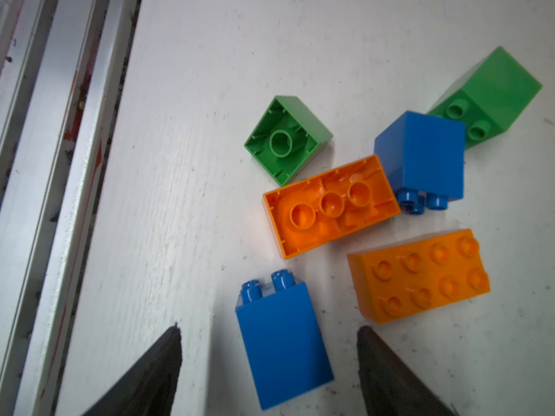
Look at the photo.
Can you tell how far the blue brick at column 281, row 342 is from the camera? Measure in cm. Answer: About 9.8cm
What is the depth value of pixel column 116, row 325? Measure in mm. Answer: About 119mm
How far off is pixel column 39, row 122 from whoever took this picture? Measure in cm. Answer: About 12.9cm
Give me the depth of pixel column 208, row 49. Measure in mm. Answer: About 148mm
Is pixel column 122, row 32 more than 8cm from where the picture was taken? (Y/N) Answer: Y
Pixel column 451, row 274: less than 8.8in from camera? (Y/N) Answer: Y
